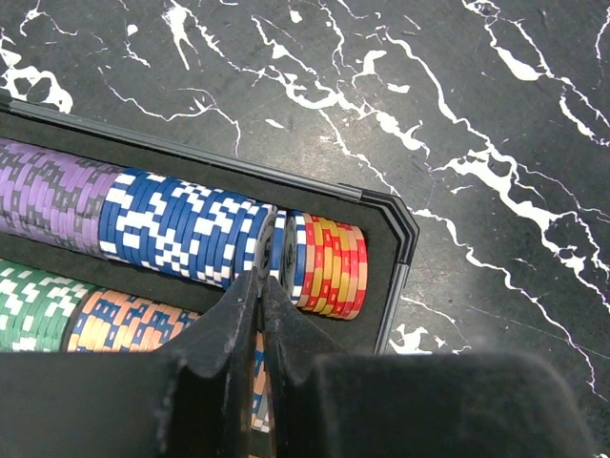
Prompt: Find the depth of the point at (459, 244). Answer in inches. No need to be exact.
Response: 9 in

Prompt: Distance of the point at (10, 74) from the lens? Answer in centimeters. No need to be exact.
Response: 21 cm

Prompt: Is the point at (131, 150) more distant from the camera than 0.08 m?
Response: yep

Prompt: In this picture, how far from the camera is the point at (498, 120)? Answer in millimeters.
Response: 230 mm

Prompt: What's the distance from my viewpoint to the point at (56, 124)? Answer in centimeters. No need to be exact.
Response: 17 cm

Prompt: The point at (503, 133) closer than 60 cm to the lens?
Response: yep

